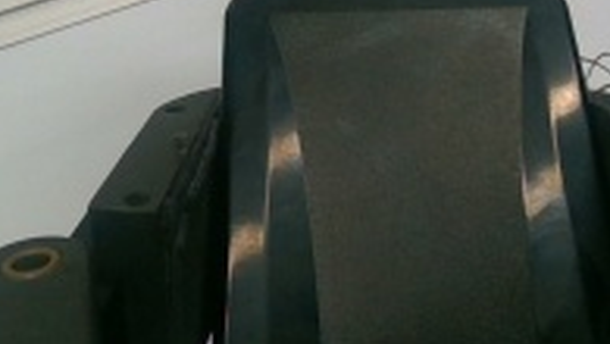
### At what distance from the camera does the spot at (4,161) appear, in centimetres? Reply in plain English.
The range from the camera to the spot at (4,161) is 16.7 cm.

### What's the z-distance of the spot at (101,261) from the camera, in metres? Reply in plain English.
From the viewpoint of this photo, the spot at (101,261) is 0.071 m away.

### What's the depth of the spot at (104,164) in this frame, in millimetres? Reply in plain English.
From the viewpoint of this photo, the spot at (104,164) is 168 mm away.

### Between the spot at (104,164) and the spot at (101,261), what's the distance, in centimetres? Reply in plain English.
Straight-line distance, the spot at (104,164) to the spot at (101,261): 10.2 cm.

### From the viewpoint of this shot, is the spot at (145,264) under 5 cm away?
No

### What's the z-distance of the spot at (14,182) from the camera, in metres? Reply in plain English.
Along the camera's viewing axis, the spot at (14,182) is 0.165 m out.

